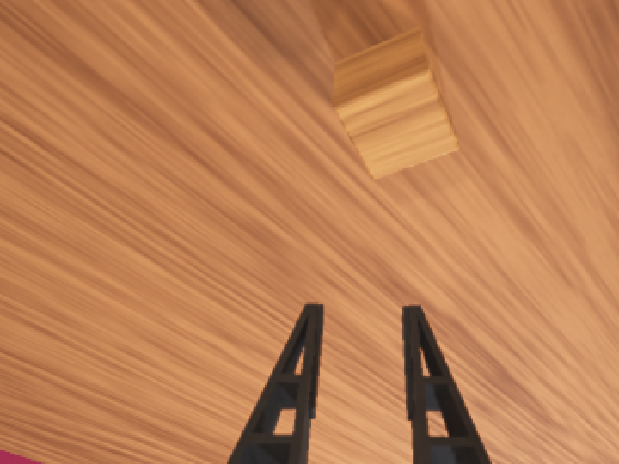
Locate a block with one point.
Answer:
(394, 105)

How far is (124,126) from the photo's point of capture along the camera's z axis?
0.170m

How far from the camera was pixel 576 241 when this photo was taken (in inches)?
7.63

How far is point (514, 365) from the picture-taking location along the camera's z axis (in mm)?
254

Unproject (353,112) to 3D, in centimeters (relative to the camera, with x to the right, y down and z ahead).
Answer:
(1.1, -3.0, 13.3)

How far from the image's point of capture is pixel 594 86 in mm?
150

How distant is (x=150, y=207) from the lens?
0.193m

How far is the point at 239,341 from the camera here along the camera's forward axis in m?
0.248

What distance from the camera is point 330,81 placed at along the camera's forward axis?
0.155 metres

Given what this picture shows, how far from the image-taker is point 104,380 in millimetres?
275
